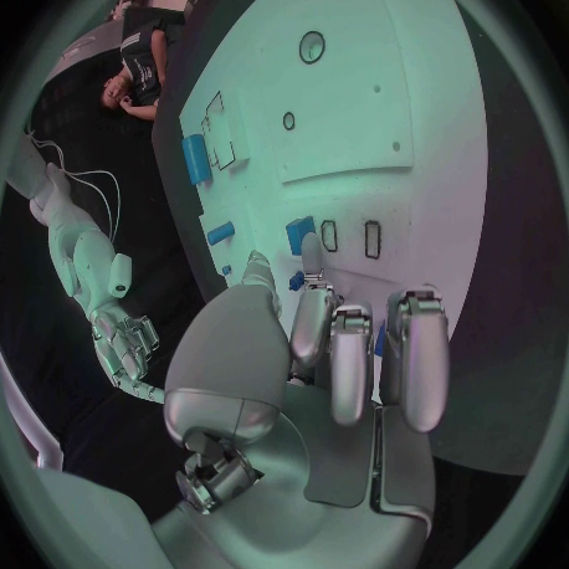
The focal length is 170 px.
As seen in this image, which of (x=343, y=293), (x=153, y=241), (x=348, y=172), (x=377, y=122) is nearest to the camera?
(x=377, y=122)

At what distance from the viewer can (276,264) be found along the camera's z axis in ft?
0.68

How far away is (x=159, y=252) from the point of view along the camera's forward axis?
0.64 meters

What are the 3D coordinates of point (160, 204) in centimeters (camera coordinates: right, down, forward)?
(-53.0, -27.6, 58.5)

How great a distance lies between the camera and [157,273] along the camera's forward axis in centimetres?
65.2

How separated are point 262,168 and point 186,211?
28.4cm

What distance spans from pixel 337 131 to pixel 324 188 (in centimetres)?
3.8

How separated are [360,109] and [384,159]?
1.19 inches

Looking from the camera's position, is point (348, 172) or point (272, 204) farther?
point (272, 204)

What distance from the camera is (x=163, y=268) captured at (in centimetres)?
67.0

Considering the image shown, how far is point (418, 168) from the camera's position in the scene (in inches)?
3.00

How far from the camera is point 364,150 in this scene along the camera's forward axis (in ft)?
0.30

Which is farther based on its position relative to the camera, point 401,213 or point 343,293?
point 343,293

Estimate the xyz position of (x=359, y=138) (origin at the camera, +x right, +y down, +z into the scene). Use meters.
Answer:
(0.048, -0.076, 0.089)

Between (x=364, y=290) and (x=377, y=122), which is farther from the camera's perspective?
(x=364, y=290)

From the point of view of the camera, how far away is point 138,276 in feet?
1.97

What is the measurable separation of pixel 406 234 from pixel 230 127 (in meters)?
0.18

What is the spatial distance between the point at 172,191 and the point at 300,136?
0.41 meters

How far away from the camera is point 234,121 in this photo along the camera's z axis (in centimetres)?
14.0

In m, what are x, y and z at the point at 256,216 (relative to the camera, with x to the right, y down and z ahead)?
(-0.033, -0.063, 0.191)

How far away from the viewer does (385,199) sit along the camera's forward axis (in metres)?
0.10

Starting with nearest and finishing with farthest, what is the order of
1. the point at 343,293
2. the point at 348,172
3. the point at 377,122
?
1. the point at 377,122
2. the point at 348,172
3. the point at 343,293

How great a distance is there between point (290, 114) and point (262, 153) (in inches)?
1.80
